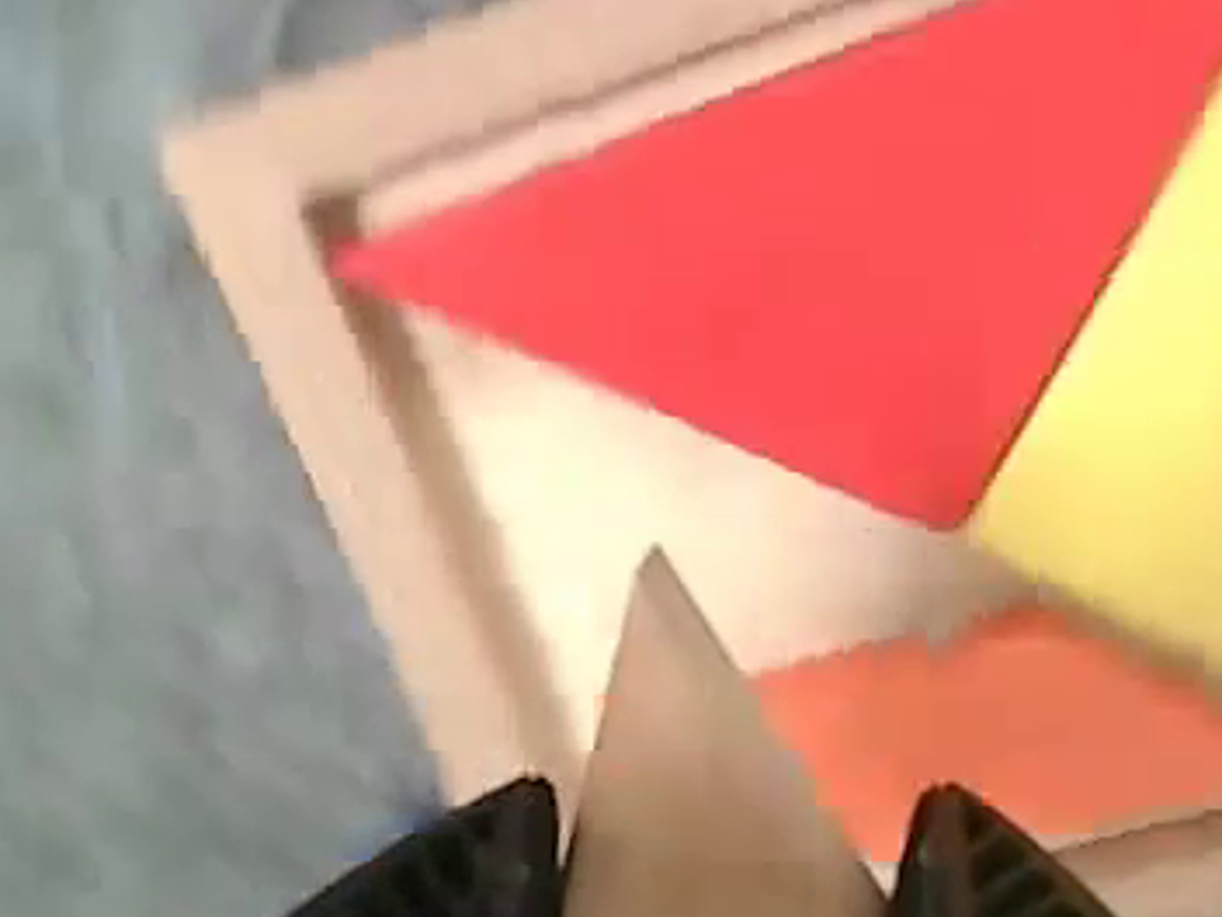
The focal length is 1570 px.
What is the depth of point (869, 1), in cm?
15.3
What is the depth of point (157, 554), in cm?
18.0
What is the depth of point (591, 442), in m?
0.174
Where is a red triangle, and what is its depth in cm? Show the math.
Position in the image: (845, 262)
Endpoints: (822, 63), (988, 475)
Apparent size = √((988 − 822)² + (475 − 63)²) = 444 px
True size ≈ 4.7 cm
Distance = focal length × true size / apparent size = 1570 × 4.7 / 444 = 16.6 cm
